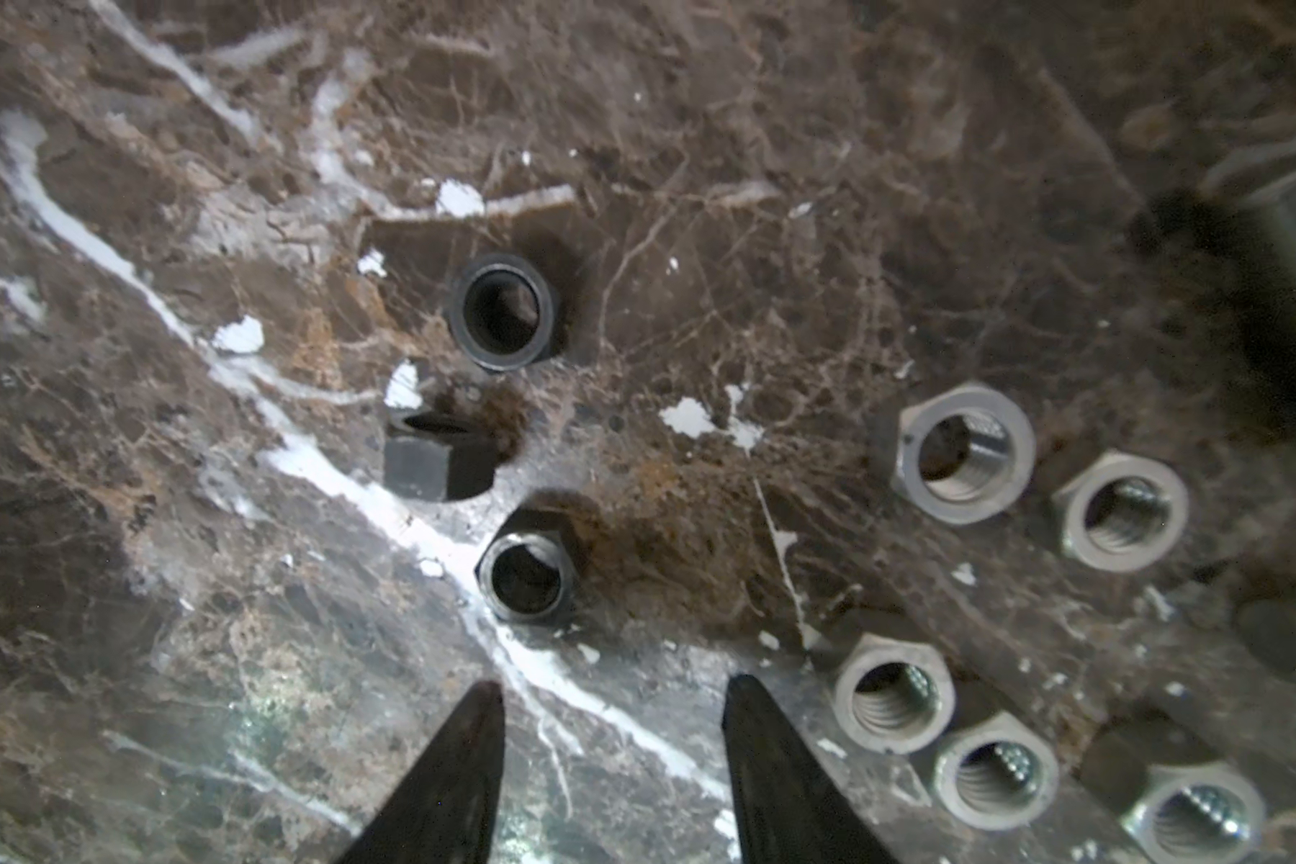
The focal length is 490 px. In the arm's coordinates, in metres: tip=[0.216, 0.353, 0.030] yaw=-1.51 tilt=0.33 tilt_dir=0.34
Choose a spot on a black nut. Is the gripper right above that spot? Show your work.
Black nut: pixel (441, 451)
Going straight down, the gripper lands at: (624, 646)
Error right in the picture: about -0.031 m
Error up in the picture: about 0.047 m
Picture right, in the arm's axes = (cos(yaw), sin(yaw)) = (cos(-1.51), sin(-1.51)) = (0.061, -0.998)
Picture up, in the arm's axes = (-sin(yaw), cos(yaw)) = (0.998, 0.061)
Move = error right * picture right + error up * picture up = -0.031 * (0.061, -0.998) + 0.047 * (0.998, 0.061) = (0.045, 0.034) m
Target = tip + move = (0.216, 0.353) + (0.045, 0.034) = (0.261, 0.387) m
Distance to move = sqrt(0.045^2 + 0.034^2) = 0.056 m
Lined up (within 0.02 m)? 0.056 >= 0.02, so no
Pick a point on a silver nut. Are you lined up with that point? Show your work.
Silver nut: pixel (1117, 505)
Going straight down, the gripper lands at: (624, 646)
Error right in the picture: about 0.099 m
Error up in the picture: about 0.036 m
Picture right, in the arm's axes = (cos(yaw), sin(yaw)) = (cos(-1.51), sin(-1.51)) = (0.061, -0.998)
Picture up, in the arm's axes = (-sin(yaw), cos(yaw)) = (0.998, 0.061)
Move = error right * picture right + error up * picture up = 0.099 * (0.061, -0.998) + 0.036 * (0.998, 0.061) = (0.042, -0.097) m
Target = tip + move = (0.216, 0.353) + (0.042, -0.097) = (0.258, 0.256) m
Distance to move = sqrt(0.042^2 + (-0.097)^2) = 0.106 m
Lined up (within 0.02 m)? 0.106 >= 0.02, so no
